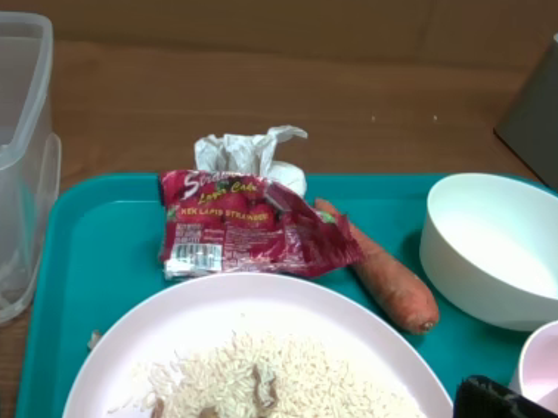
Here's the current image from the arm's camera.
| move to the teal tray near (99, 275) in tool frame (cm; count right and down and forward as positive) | (-8.0, 8.8, 18.3) |
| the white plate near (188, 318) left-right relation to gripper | left |
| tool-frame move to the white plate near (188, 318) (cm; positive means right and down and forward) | (-2.2, 9.1, 14.5) |
